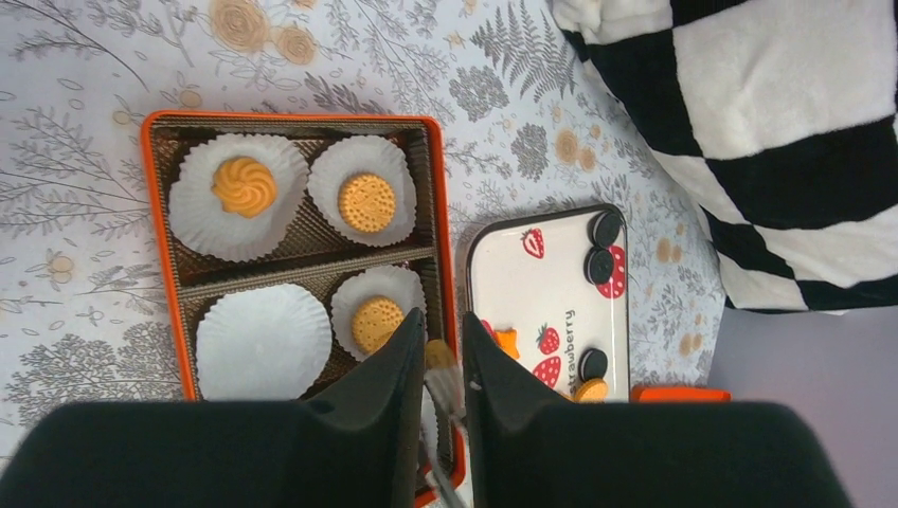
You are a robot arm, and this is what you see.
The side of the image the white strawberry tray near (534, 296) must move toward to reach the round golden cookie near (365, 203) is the left.
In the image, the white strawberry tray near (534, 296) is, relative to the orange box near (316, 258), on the right.
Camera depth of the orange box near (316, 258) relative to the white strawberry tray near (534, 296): closer.
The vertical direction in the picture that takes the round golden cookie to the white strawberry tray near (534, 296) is down.
